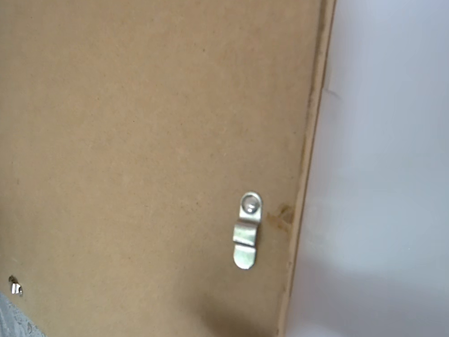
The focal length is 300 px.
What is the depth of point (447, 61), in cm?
9.1
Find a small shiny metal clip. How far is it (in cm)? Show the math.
Position in the image: (246, 228)
Opposite edges: (240, 268), (252, 191)
Apparent size = sqrt((252 - 240)**2 + (268 - 191)**2) = 78 px
True size ~ 2.7 cm
Depth = focal length * true size / apparent size = 300 * 2.7 / 78 = 10.4 cm
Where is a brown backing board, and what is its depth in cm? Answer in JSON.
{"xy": [152, 46], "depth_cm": 12.2}
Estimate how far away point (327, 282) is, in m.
0.115
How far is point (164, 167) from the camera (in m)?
0.124
